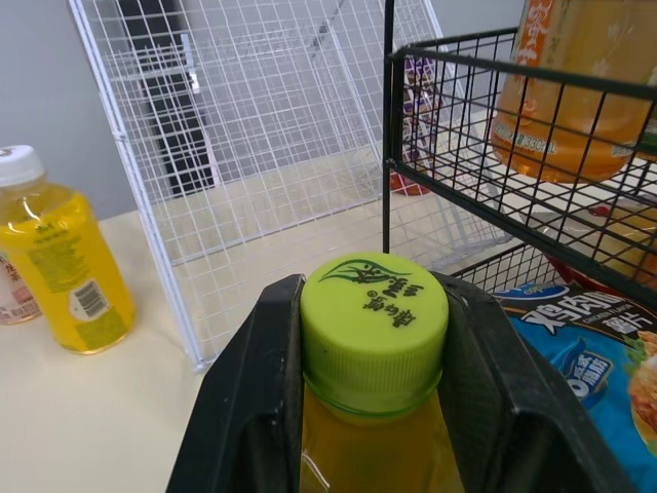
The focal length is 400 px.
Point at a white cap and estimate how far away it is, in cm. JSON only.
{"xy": [22, 166], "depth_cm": 24.9}
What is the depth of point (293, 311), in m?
0.076
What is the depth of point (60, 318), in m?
0.296
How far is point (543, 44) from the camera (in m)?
0.160
